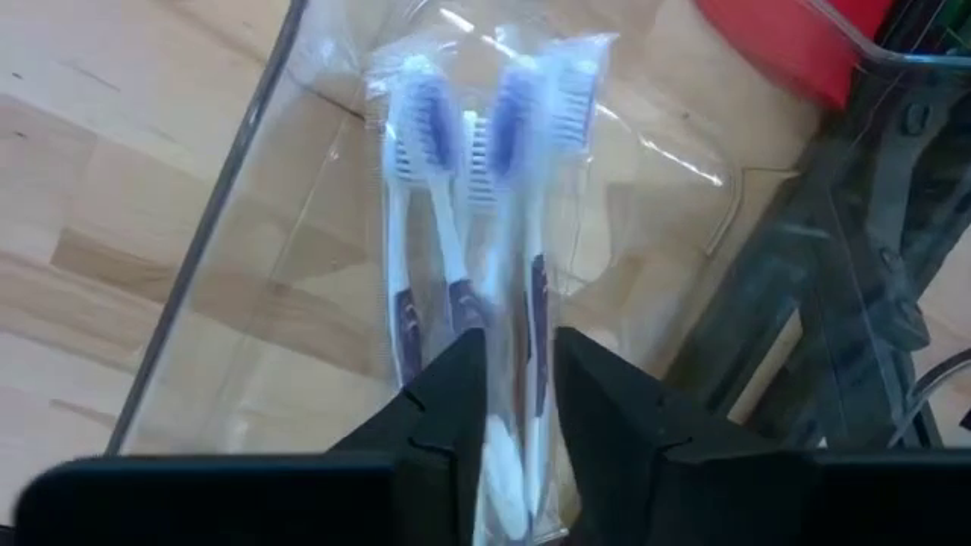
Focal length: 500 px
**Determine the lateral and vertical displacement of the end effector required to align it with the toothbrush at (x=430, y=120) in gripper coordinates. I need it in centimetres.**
Shift 2.5 centimetres left and 4.6 centimetres up.

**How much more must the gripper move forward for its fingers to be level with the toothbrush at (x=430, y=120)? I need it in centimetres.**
It's 4.5 centimetres.

